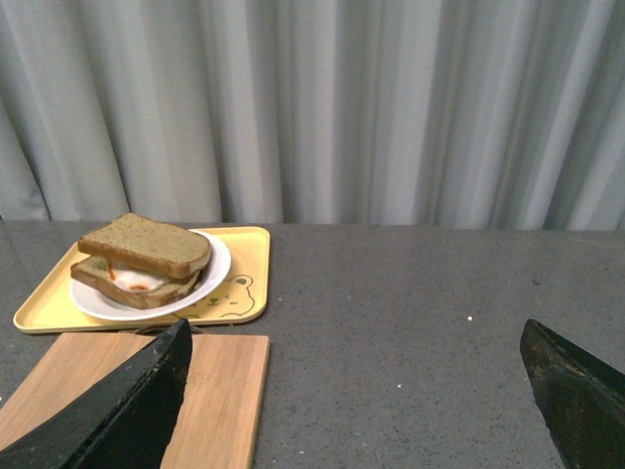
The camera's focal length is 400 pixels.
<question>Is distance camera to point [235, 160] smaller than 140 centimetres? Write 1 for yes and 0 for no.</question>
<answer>1</answer>
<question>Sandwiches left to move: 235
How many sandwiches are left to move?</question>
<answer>There are 235 sandwiches left to move.</answer>
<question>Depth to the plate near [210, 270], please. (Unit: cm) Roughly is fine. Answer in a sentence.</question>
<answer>The image puts the plate near [210, 270] at a depth of 53 centimetres.</answer>
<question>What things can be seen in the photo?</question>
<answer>Sandwich or bread slices, white plate, yellow tray, wooden board, dark tabletop, grey curtain, gripper fingers.</answer>
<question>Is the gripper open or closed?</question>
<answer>The gripper is open, with a wide gap between its two dark fingers.</answer>
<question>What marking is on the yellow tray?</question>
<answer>It has a simple cartoon animal face drawn in outline.</answer>
